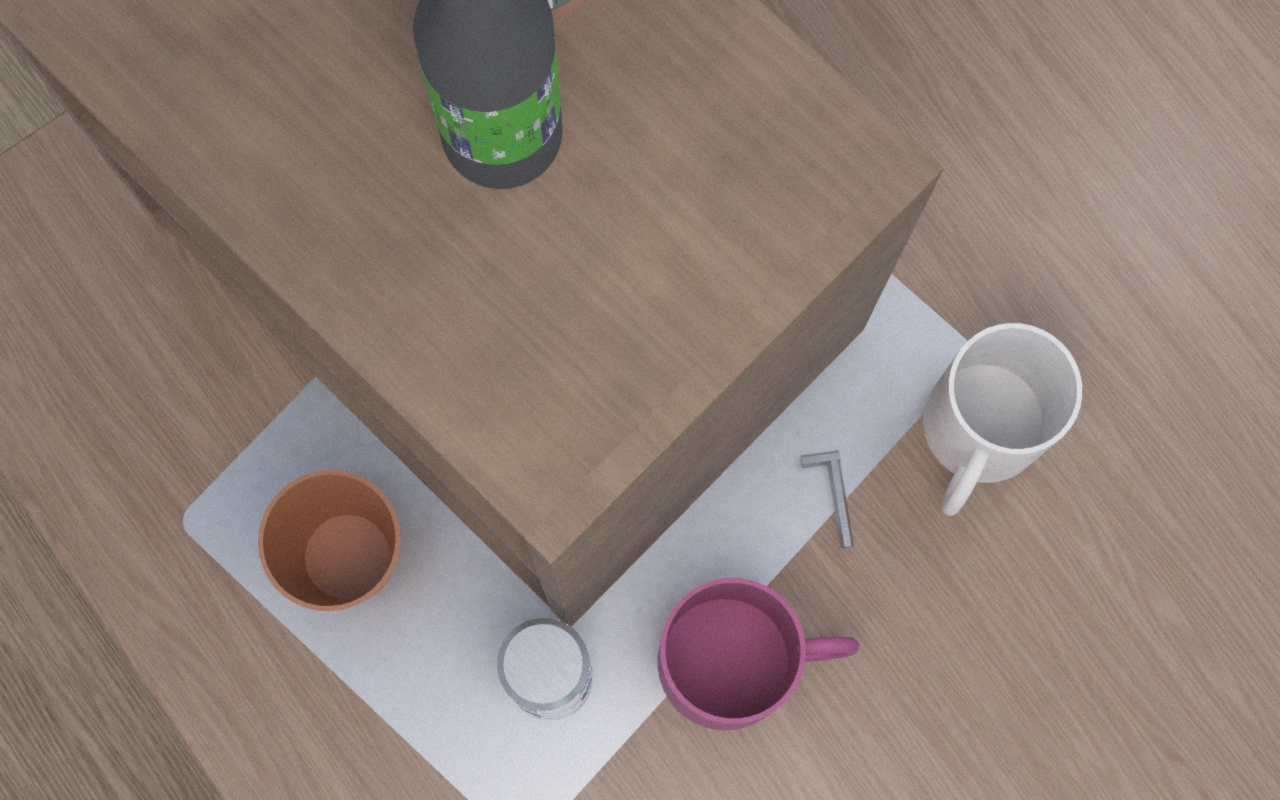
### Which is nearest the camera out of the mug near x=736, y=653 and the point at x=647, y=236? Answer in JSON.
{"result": "point at x=647, y=236"}

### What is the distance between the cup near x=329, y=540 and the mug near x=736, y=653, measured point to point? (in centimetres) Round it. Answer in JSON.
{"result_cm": 27}

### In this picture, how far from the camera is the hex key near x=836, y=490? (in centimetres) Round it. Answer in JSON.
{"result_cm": 135}

